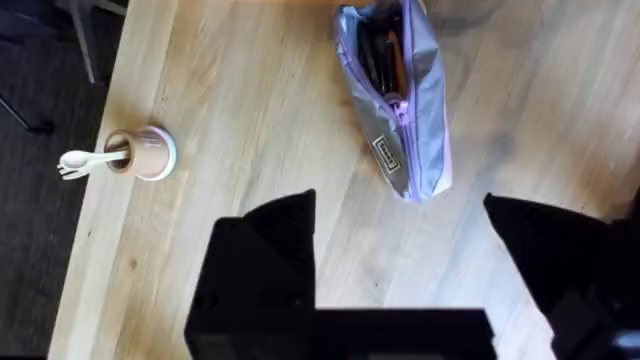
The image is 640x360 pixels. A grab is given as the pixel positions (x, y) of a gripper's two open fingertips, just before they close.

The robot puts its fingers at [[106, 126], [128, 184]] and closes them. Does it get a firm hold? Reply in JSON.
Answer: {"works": true}

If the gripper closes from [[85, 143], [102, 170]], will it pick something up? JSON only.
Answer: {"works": true}

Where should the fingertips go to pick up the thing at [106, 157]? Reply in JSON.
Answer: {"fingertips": [[115, 123], [122, 184]]}

